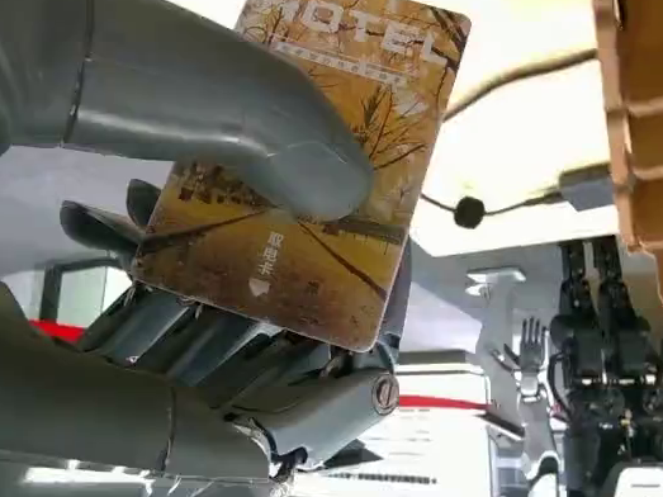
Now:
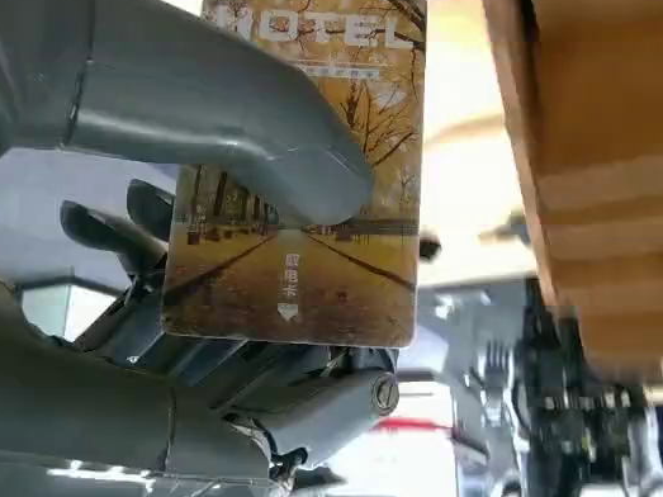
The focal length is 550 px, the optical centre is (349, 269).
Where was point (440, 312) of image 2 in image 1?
[473, 291]
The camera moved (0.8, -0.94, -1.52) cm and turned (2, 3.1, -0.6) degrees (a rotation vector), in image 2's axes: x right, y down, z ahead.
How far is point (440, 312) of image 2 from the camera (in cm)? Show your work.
In image 1: (473, 291)
Lens distortion: small
With the camera's turn undone = (473, 291) rotated by (-2, -3.1, 0.6) degrees = (442, 311)
Shift in x = 442 − 440 = 2 px, too small to triangulate
Depth ≈ 403.1 cm
